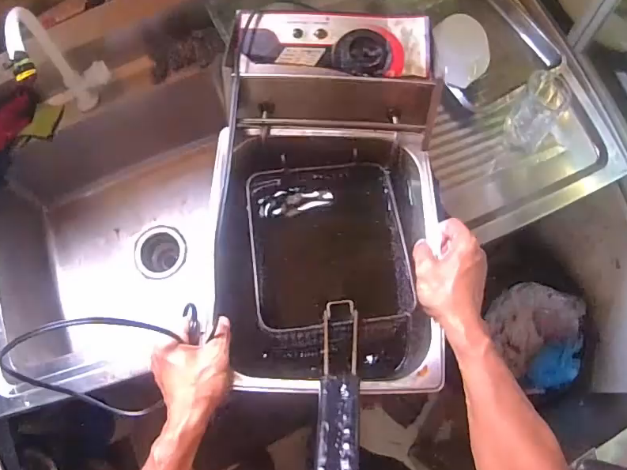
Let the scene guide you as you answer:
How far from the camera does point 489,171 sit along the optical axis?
79.9 centimetres

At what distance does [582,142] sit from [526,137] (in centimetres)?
13.9

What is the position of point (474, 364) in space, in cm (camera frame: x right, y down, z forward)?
(16.7, 13.3, 46.9)

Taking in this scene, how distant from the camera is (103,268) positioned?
0.973 meters

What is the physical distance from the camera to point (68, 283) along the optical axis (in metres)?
0.951

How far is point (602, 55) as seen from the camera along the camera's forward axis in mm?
837

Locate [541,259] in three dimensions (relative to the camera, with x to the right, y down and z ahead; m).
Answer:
(0.629, 0.071, 1.236)

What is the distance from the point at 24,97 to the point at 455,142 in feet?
2.556

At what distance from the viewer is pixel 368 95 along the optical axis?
625mm

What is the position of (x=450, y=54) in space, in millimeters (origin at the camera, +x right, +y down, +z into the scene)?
(235, -298, 755)

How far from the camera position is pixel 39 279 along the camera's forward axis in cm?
94.4

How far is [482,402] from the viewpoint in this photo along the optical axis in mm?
453

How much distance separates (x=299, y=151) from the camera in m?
0.614

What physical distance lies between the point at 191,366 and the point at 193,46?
57.1 cm

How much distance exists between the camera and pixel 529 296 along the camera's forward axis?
123.1cm
